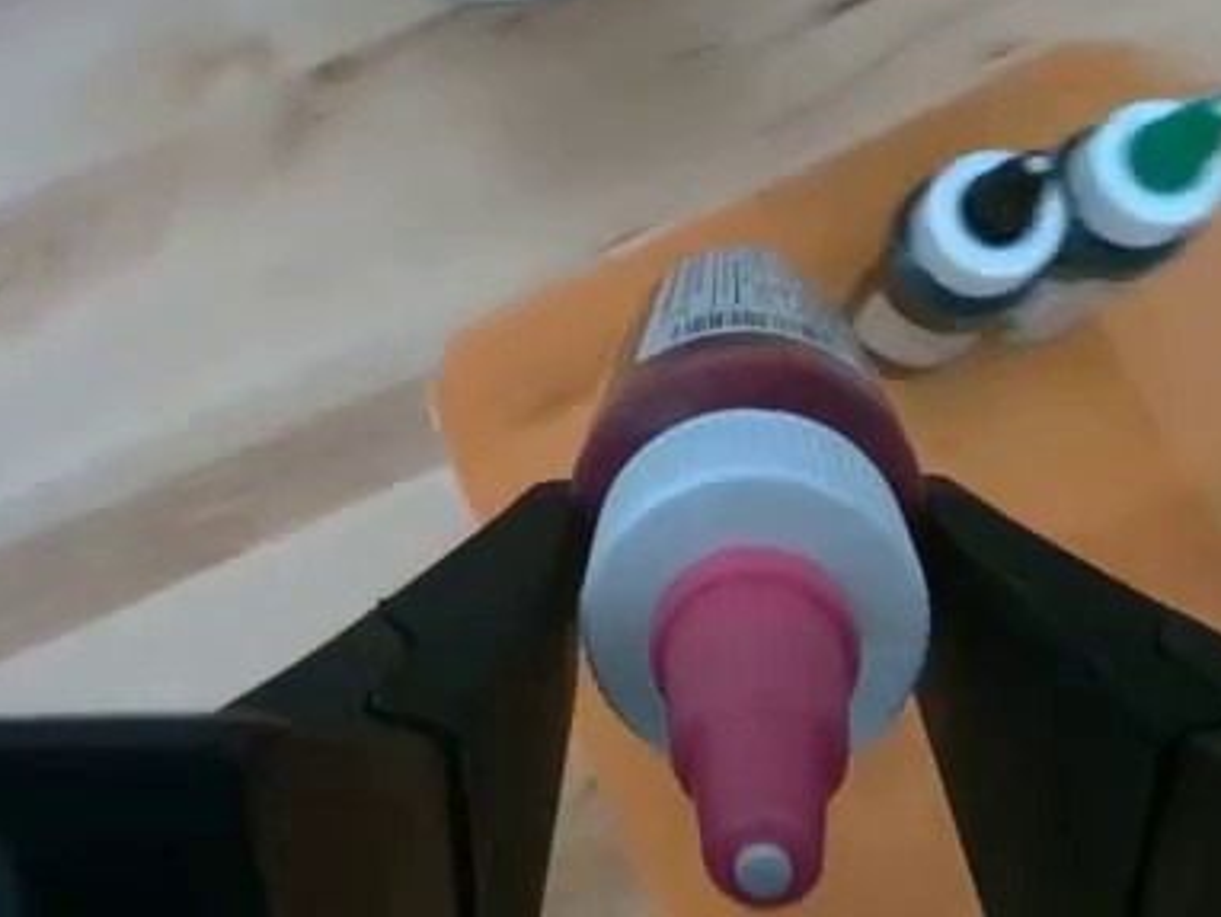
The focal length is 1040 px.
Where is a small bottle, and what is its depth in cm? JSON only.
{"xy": [752, 602], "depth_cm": 7.6}
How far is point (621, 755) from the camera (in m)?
0.279
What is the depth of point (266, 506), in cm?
29.5
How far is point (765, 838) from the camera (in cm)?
6.4
